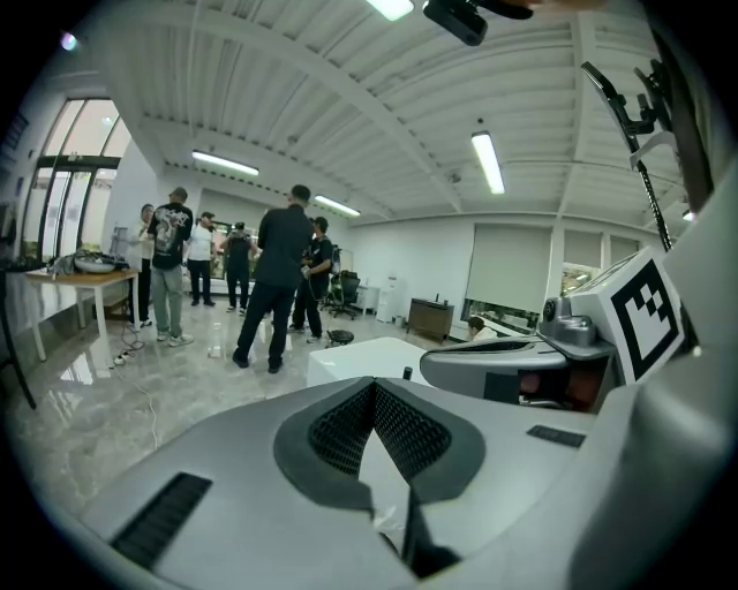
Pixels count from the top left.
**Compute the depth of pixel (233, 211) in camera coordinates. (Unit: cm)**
342 cm.

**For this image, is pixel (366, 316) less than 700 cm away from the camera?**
Yes.

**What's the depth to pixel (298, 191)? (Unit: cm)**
131 cm.

